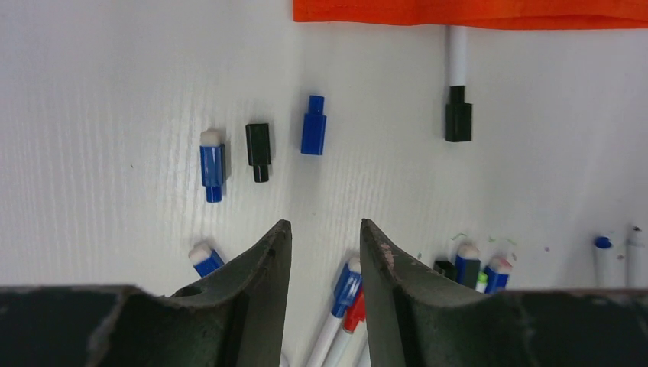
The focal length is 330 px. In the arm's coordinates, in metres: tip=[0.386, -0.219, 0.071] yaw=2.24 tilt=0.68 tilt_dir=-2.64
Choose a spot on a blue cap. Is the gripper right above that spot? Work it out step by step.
Blue cap: at (349, 280)
Where the gripper would land: (313, 194)
Offset right in the image ≈ 0.022 m
Offset up in the image ≈ -0.057 m
Image right, in the arm's axes = (cos(yaw), sin(yaw)) = (cos(2.24), sin(2.24)) = (-0.620, 0.784)
Image up, in the arm's axes = (-sin(yaw), cos(yaw)) = (-0.784, -0.620)
Move = offset right * image right + offset up * image up = 0.022 * (-0.620, 0.784) + (-0.057) * (-0.784, -0.620) = (0.031, 0.053) m
Target = tip + move = (0.386, -0.219) + (0.031, 0.053) = (0.417, -0.166) m
Distance to move = sqrt(0.031^2 + 0.053^2) = 0.061 m
Lined up (within 0.02 m)? 0.061 >= 0.02, so no
